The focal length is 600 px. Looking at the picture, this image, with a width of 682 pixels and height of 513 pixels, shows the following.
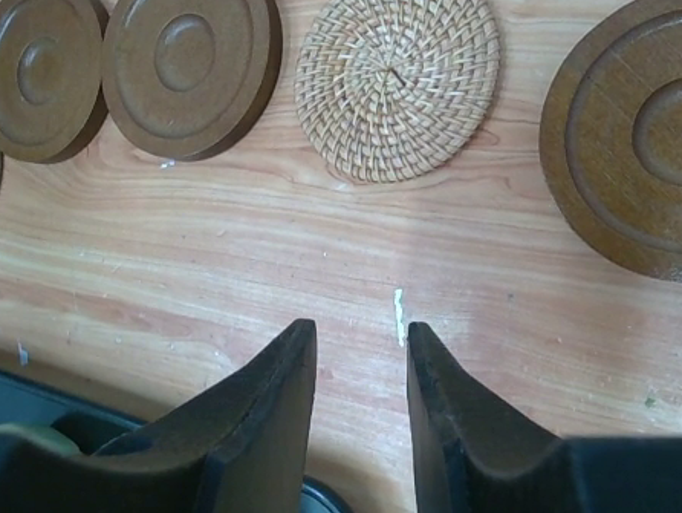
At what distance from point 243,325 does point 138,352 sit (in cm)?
7.3

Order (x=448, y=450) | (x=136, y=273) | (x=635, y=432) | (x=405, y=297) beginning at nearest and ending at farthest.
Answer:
(x=448, y=450), (x=635, y=432), (x=405, y=297), (x=136, y=273)

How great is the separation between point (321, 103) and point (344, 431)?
15.4cm

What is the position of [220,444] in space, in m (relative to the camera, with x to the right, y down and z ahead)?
(-0.015, 0.023, 0.075)

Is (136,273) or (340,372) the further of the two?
(136,273)

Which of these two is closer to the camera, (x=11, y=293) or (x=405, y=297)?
(x=405, y=297)

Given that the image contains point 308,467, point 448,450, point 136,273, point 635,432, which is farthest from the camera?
point 136,273

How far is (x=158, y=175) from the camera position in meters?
0.334

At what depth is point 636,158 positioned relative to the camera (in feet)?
0.711

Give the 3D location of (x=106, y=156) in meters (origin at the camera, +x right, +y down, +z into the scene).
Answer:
(-0.134, -0.057, 0.351)

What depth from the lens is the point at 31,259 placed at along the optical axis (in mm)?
379

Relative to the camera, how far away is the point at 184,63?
31.6cm

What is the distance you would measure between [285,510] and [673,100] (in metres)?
0.201

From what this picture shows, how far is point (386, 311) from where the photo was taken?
27.1cm

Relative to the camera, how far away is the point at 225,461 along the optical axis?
2.62 inches

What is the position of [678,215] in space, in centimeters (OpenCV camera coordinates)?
(12.4, -1.5, 21.0)

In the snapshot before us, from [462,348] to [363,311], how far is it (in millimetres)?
50

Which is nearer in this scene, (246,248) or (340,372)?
(340,372)

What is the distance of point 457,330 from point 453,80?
0.352ft

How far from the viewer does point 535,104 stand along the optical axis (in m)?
0.242

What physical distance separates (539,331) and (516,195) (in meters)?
0.057

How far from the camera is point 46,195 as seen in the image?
37.4cm

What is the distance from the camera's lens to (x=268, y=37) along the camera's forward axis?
289 millimetres
